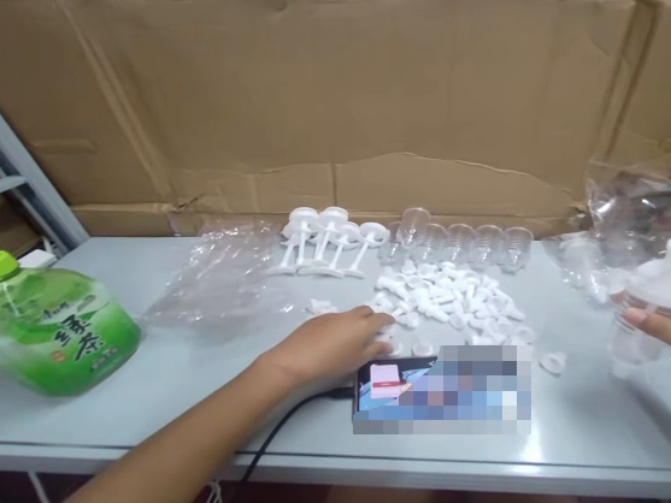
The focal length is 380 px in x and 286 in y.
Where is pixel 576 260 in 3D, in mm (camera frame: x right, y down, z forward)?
(348, 17, 510)

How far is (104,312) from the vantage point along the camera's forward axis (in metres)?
0.441

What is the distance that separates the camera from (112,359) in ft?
1.553

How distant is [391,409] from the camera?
37.6 centimetres

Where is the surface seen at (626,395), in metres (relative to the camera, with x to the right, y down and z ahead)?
(0.281, 0.180, 0.362)

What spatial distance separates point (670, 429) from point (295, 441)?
1.089ft

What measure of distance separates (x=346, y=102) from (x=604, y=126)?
1.165 feet

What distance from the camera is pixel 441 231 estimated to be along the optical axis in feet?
1.917

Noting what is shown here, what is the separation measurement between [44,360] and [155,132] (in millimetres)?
405

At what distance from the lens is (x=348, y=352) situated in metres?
0.377

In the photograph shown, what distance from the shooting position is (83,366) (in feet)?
1.460

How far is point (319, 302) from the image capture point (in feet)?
1.683

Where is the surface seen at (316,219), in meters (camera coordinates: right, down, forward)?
(-0.026, -0.071, 0.607)

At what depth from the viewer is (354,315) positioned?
0.404 m

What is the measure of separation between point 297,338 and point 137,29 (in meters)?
0.521

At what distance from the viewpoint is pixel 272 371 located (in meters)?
0.340
